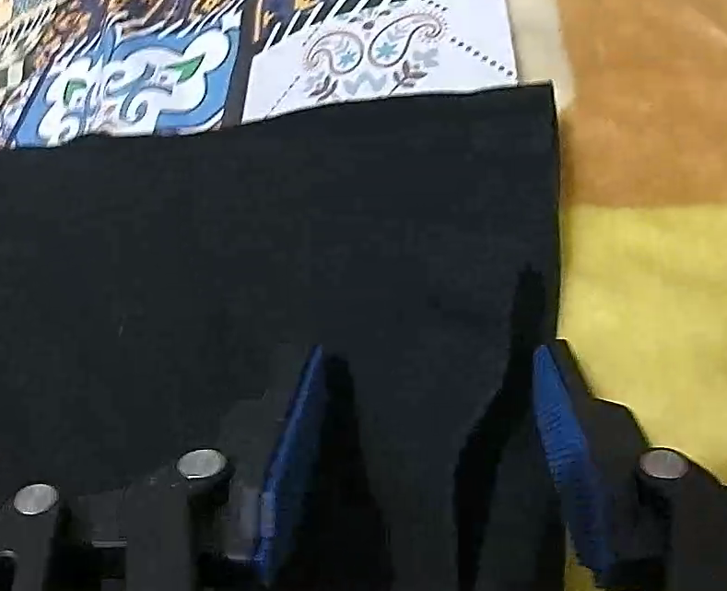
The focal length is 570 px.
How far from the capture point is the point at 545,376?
106 mm

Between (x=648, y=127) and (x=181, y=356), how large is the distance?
0.141 m

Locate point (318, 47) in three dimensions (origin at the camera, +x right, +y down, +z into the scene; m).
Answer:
(-0.017, -0.084, 0.182)

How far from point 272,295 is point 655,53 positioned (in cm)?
13.5

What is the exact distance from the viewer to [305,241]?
143 mm

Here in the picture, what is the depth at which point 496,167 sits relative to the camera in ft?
0.454

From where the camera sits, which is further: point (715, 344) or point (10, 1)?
point (10, 1)

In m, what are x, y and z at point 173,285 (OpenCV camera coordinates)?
(-0.051, -0.002, 0.147)

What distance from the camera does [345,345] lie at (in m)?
0.131

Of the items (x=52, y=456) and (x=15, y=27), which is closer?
(x=52, y=456)

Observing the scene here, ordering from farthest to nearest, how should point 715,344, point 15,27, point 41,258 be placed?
point 15,27, point 41,258, point 715,344

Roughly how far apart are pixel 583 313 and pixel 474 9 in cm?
10.3

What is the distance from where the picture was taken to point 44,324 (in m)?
0.152

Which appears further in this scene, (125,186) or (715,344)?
(125,186)

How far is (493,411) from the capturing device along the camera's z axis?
11.6 cm

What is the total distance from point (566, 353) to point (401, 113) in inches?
3.16

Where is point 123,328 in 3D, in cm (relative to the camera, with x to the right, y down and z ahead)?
(-6.5, 1.0, 14.6)

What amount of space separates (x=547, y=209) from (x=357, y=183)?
0.049m

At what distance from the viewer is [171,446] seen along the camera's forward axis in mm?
130

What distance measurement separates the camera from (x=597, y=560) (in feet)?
0.223

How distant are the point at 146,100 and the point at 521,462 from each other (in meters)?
0.189

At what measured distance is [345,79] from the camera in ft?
0.560

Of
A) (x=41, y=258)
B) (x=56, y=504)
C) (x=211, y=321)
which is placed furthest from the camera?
(x=41, y=258)
